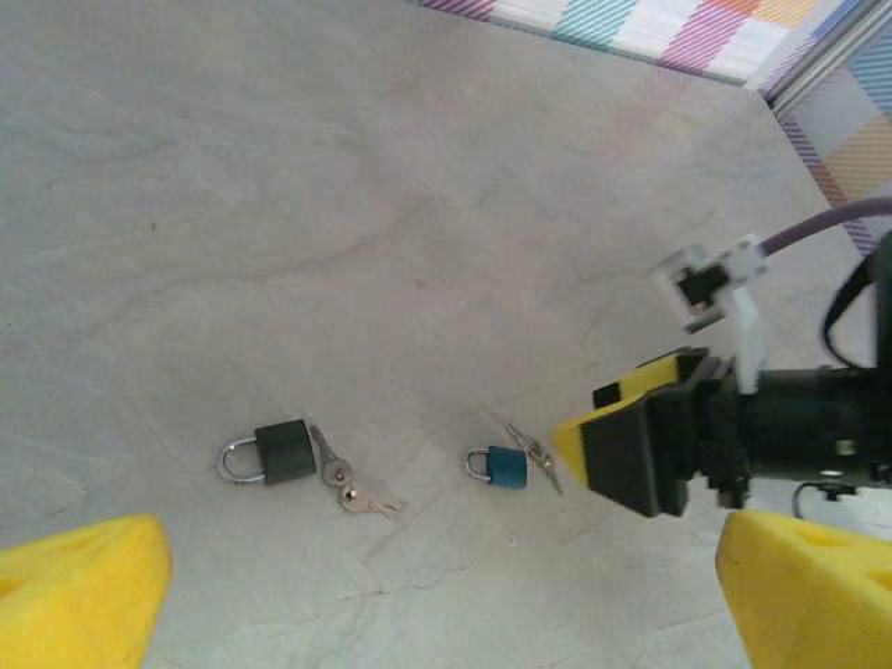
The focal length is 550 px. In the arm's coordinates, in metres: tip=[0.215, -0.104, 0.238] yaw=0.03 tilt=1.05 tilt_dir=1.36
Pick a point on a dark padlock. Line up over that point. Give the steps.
Dark padlock: at (279, 452)
Spot straight below the gripper: (272, 625)
Offset right in the picture ≈ -0.011 m
Offset up in the picture ≈ 0.083 m
Picture right, in the arm's axes = (cos(yaw), sin(yaw)) = (cos(0.03), sin(0.03)) = (1.000, 0.030)
Picture up, in the arm's axes = (-sin(yaw), cos(yaw)) = (-0.030, 1.000)
Move = offset right × picture right + offset up × picture up = -0.011 × (1.000, 0.030) + 0.083 × (-0.030, 1.000) = (-0.013, 0.083) m
Goal = tip + move = (0.215, -0.104) + (-0.013, 0.083) = (0.202, -0.021) m
Distance to move = √((-0.013)² + 0.083²) = 0.084 m
Already lined up (within 0.02 m)? 0.084 ≥ 0.02, so no
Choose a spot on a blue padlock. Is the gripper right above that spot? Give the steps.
Blue padlock: at (501, 468)
Spot straight below the gripper: (272, 625)
Offset right in the picture ≈ 0.126 m
Offset up in the picture ≈ 0.089 m
Picture right, in the arm's axes = (cos(yaw), sin(yaw)) = (cos(0.03), sin(0.03)) = (1.000, 0.030)
Picture up, in the arm's axes = (-sin(yaw), cos(yaw)) = (-0.030, 1.000)
Move = offset right × picture right + offset up × picture up = 0.126 × (1.000, 0.030) + 0.089 × (-0.030, 1.000) = (0.123, 0.093) m
Goal = tip + move = (0.215, -0.104) + (0.123, 0.093) = (0.338, -0.011) m
Distance to move = √(0.123² + 0.093²) = 0.154 m
Lined up (within 0.02 m)? 0.154 ≥ 0.02, so no
